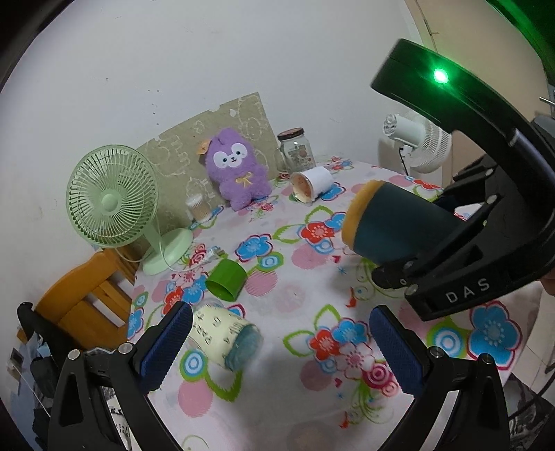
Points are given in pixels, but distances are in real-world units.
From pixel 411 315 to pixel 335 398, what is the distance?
0.124 metres

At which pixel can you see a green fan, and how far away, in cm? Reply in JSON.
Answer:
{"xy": [114, 198], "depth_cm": 30.9}

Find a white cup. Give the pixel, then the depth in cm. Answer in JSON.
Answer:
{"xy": [312, 184], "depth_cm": 42.2}

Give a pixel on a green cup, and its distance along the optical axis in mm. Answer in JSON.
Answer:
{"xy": [227, 279], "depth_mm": 296}

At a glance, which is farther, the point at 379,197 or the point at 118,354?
the point at 379,197

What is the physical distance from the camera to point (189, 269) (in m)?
0.420

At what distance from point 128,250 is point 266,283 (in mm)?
477

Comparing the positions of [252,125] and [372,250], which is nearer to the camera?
[372,250]

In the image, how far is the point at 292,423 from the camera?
0.504 feet

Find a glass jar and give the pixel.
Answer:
[297, 149]

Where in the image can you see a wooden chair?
(80, 302)

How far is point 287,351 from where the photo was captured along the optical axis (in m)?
0.223

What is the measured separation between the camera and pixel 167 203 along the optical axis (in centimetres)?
55.8

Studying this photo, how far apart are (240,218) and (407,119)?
0.695 m

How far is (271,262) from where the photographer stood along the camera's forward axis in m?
0.353

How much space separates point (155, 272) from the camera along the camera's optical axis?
0.458 metres

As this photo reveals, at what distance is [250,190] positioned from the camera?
538 millimetres

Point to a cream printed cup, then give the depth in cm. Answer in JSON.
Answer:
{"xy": [222, 340], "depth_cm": 19.3}

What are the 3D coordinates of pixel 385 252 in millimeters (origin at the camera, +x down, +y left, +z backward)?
(7, -73, -134)

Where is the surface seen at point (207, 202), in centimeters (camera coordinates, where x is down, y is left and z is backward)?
(-12.1, 21.6, -61.4)

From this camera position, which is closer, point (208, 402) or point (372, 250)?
point (372, 250)

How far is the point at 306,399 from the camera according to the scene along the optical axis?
172mm

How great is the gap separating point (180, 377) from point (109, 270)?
1.608 ft
